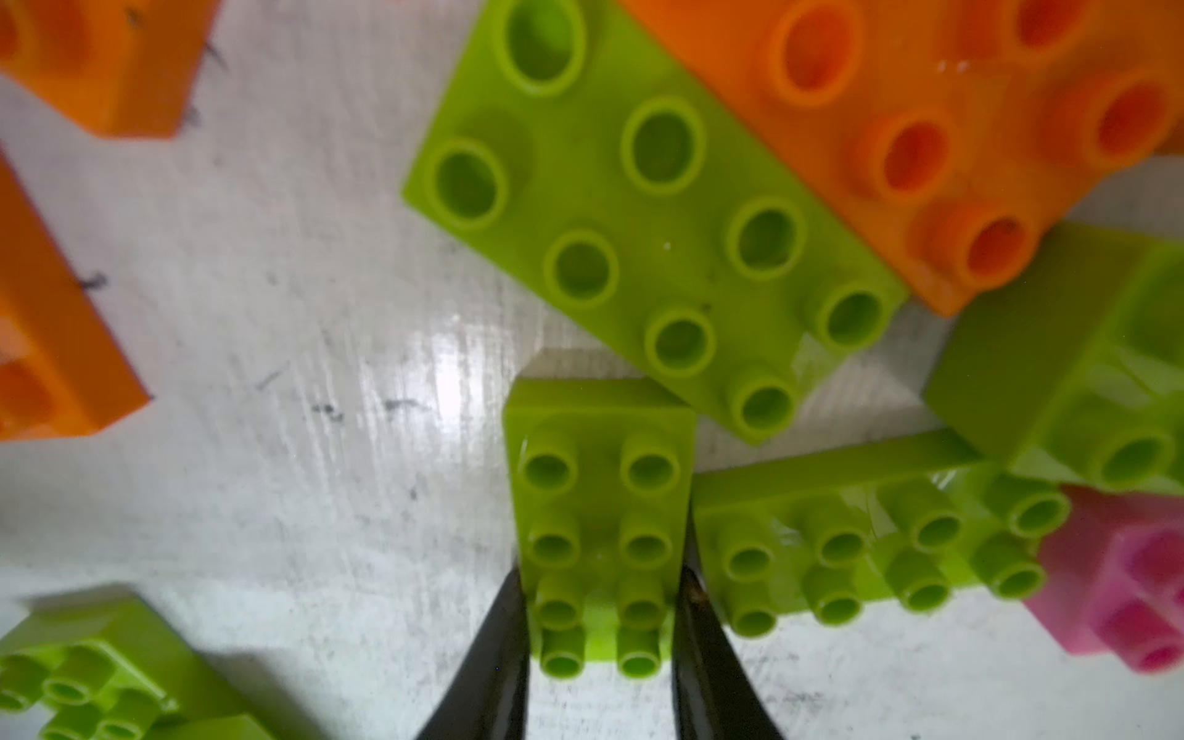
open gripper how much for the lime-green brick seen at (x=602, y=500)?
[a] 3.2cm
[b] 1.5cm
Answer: [a] 3.2cm
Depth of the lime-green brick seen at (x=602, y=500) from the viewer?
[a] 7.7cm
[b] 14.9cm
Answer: [a] 7.7cm
